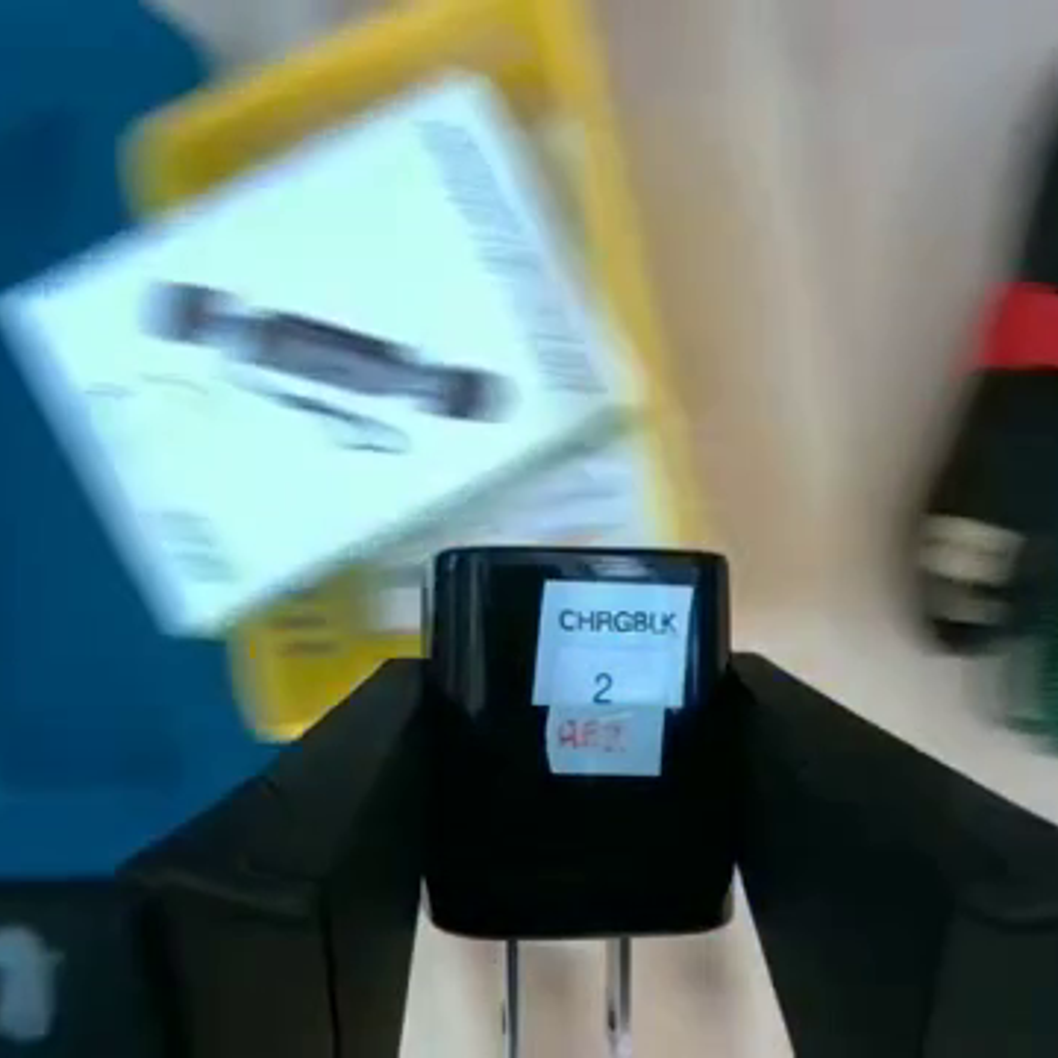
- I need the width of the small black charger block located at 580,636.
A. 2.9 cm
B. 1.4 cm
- A
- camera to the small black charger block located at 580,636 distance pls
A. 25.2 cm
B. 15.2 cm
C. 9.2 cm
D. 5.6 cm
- C
